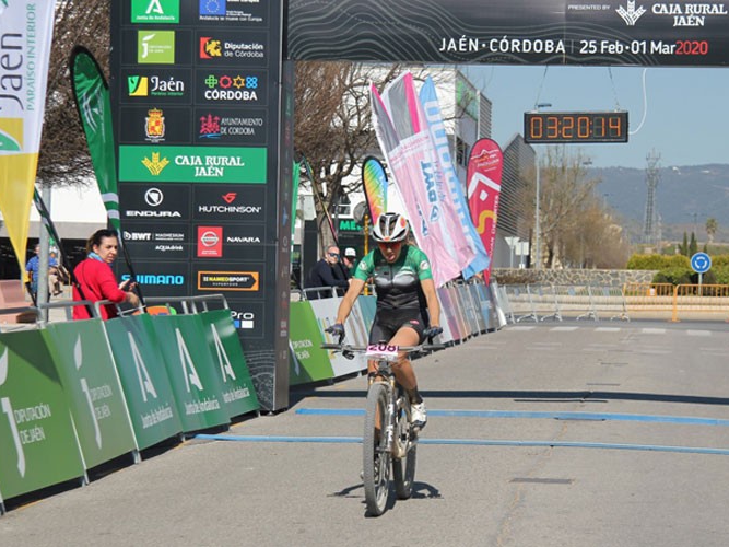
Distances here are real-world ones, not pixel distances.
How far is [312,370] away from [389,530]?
34.7 feet

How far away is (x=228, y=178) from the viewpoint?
15191mm

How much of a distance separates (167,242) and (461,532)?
8016mm

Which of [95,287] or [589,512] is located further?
[95,287]

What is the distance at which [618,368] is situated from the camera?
73.3 ft

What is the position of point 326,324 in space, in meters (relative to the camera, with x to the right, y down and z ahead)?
(-0.57, 0.76, 20.11)

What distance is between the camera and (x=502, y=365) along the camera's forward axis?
2238 centimetres

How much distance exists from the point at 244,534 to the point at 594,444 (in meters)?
5.13

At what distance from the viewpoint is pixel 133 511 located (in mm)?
9010

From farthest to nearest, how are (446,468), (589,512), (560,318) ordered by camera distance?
(560,318), (446,468), (589,512)

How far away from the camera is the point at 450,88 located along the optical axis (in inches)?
2733

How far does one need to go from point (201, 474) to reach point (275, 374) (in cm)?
456

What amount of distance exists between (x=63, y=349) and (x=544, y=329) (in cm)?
2735

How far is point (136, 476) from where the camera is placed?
1061 cm

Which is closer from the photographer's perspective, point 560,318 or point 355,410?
point 355,410

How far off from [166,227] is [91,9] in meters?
7.93

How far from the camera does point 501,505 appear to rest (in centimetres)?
905

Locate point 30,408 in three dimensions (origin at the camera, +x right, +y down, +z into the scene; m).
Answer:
(-2.32, 0.94, 9.45)

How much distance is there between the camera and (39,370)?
9.73 meters

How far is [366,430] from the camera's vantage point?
855 centimetres

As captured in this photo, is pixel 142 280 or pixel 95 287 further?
pixel 142 280

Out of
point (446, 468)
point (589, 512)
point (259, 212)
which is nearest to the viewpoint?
point (589, 512)

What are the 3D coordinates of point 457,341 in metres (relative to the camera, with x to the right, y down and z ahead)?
(2.09, 1.53, 30.32)
